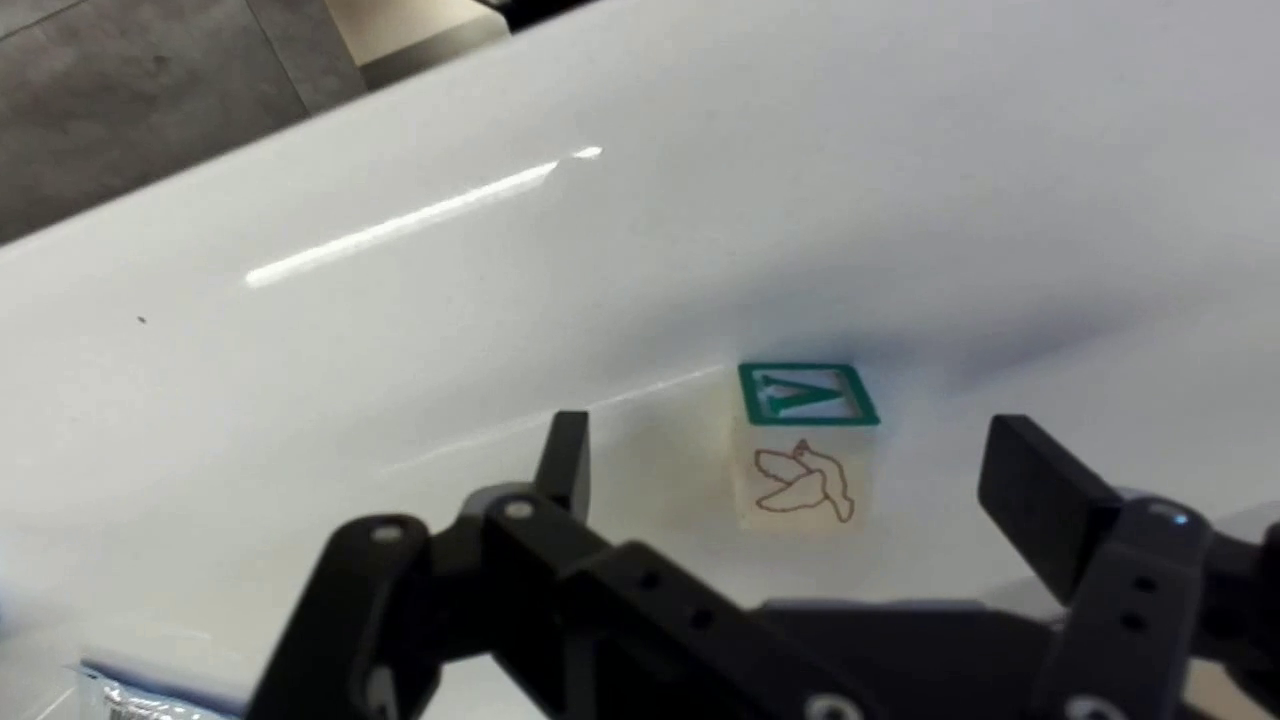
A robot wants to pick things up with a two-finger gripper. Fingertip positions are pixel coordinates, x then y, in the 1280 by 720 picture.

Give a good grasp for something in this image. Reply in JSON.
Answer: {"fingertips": [[684, 427], [893, 426]]}

